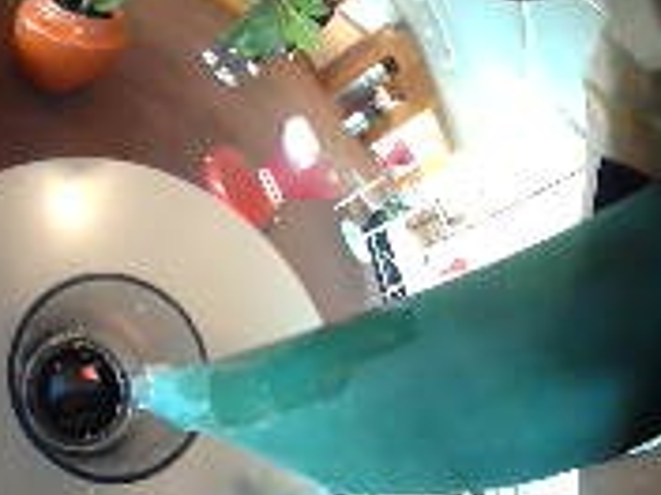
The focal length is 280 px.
So how far away from us is the spot at pixel 249,88 in this picture?
[1] 1.67 meters [2] 3.18 meters
-> 2
Pick the nearer of the spot at pixel 475,99 and the spot at pixel 422,151.
[1] the spot at pixel 422,151 [2] the spot at pixel 475,99
-> 2
Looking at this photo, what's the depth of the spot at pixel 422,174?
[1] 5.17 meters [2] 3.25 meters
-> 1
Given the spot at pixel 407,76 and the spot at pixel 92,298, return the one closer to the camera.
[1] the spot at pixel 407,76 [2] the spot at pixel 92,298
-> 2
How far from the camera would you say the spot at pixel 381,84 is?
[1] 3.45 meters [2] 6.23 meters
-> 2
